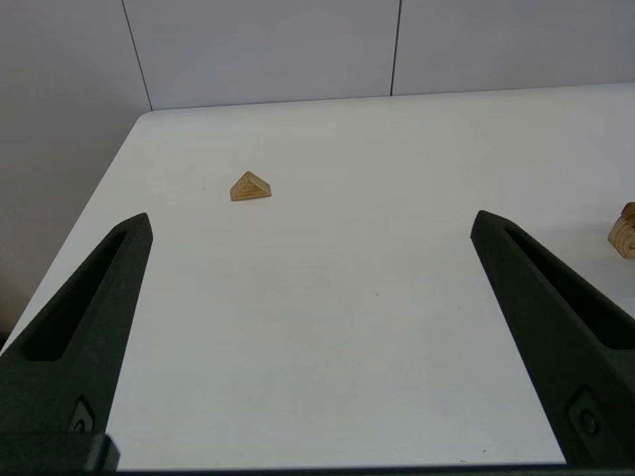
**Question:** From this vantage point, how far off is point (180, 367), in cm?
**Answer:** 32.6 cm

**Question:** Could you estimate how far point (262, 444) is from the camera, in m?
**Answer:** 0.281 m

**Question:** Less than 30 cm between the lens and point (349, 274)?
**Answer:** no

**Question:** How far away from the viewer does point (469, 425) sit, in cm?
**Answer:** 29.4 cm

